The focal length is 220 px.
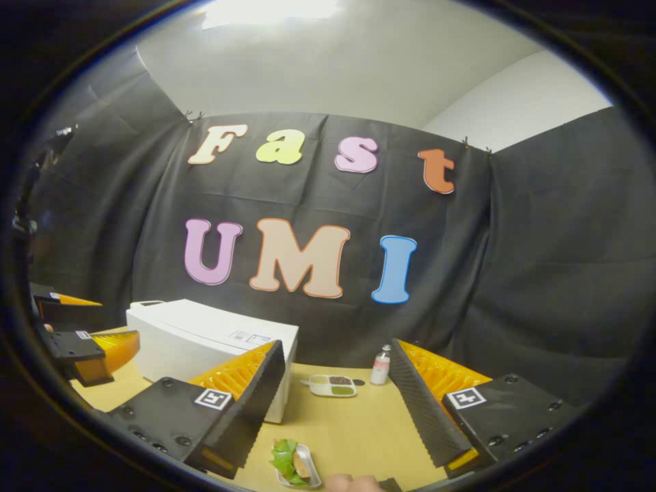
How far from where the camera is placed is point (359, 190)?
0.880 m

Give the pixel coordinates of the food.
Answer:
(290, 464)

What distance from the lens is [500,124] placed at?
843mm

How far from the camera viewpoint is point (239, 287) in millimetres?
816

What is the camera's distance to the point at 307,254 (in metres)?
0.835

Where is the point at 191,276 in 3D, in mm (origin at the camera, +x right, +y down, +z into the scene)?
(-597, 145, 812)

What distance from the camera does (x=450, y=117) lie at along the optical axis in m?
1.472

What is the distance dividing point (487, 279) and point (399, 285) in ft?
1.314

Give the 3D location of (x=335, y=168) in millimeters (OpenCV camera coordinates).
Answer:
(31, -383, 898)

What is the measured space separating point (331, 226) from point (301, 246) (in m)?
0.146

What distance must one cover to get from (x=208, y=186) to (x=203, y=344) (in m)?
0.790

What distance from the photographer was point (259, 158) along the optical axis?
90.0 cm

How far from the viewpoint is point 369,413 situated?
17.63 inches

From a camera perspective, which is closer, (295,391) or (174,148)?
(295,391)

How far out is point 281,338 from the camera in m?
0.512

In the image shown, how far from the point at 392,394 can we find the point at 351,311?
403 millimetres

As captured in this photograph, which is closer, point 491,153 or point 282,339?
point 282,339

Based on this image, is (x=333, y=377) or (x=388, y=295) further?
(x=388, y=295)
